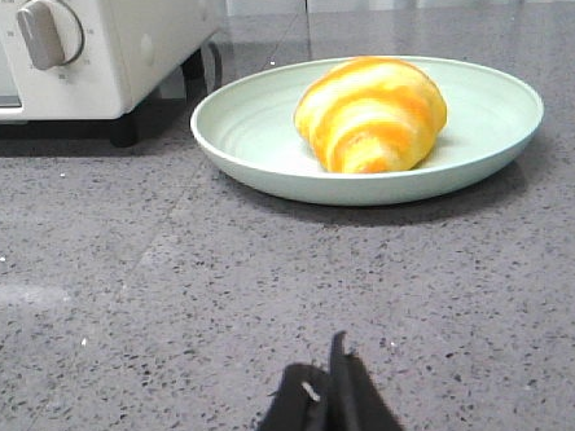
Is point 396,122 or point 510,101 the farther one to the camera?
point 510,101

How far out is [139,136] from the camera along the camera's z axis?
0.428 m

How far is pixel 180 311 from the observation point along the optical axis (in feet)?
0.837

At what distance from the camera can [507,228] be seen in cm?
28.9

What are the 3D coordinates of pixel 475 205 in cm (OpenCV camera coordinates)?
(9.2, -0.5, 31.0)

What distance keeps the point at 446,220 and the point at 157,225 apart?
14.1 cm

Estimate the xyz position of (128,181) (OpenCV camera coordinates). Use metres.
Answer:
(-0.090, -0.019, 0.367)

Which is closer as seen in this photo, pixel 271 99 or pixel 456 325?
pixel 456 325

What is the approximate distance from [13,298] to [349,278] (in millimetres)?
141

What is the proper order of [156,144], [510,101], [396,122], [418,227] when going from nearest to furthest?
[418,227] → [396,122] → [510,101] → [156,144]

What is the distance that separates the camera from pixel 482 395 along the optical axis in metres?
0.200

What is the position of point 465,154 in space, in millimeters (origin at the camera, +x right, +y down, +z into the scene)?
(99, -34, 352)

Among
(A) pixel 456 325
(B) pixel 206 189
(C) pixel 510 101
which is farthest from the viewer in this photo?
(C) pixel 510 101

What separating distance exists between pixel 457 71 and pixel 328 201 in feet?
0.567

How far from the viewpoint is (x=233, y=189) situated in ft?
1.142

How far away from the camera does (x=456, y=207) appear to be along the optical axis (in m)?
0.310

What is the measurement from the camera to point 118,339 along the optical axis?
0.243 m

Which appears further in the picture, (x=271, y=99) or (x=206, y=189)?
(x=271, y=99)

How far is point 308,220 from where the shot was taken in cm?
31.1

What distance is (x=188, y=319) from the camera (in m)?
0.249

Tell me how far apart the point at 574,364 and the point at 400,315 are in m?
0.062

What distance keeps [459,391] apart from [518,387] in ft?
0.063

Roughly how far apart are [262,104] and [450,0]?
0.373m
